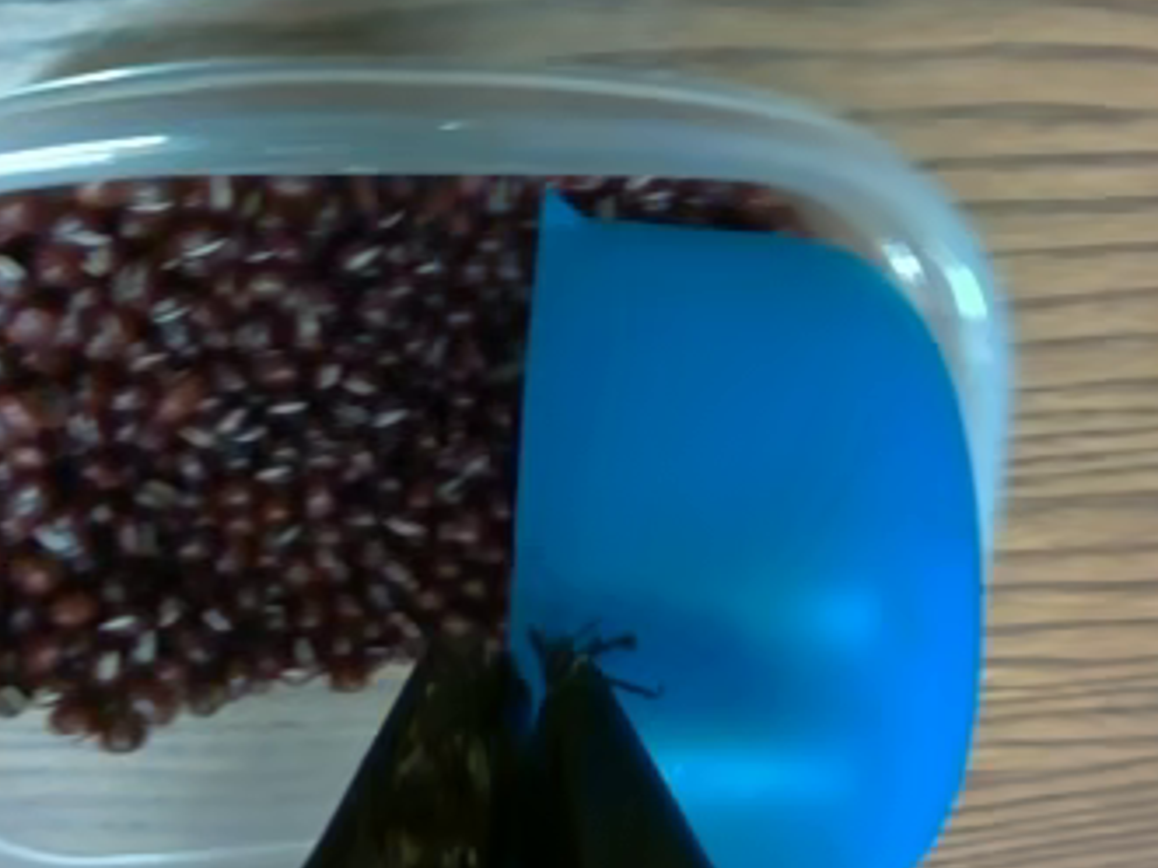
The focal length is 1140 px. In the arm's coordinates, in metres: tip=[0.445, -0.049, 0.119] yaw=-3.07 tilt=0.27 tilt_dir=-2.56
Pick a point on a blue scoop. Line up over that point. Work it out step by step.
Blue scoop: at (774, 544)
Going straight down, the gripper lands at: (408, 360)
Gap right in the image ~ 0.027 m
Gap up in the image ~ 0.005 m (as if seen from straight overhead; perspective puts the point's pixel below the landing spot)
Image right, in the arm's axes = (cos(yaw), sin(yaw)) = (cos(-3.07), sin(-3.07)) = (-0.997, -0.072)
Image up, in the arm's axes = (-sin(yaw), cos(yaw)) = (0.072, -0.997)
Move = gap right * image right + gap up * image up = 0.027 * (-0.997, -0.072) + 0.005 * (0.072, -0.997) = (-0.027, -0.007) m
New position = tip + move = (0.445, -0.049) + (-0.027, -0.007) = (0.418, -0.056) m
Distance to move = sqrt((-0.027)**2 + (-0.007)**2) = 0.028 m
Already lined up (within 0.02 m)? 0.028 >= 0.02, so no
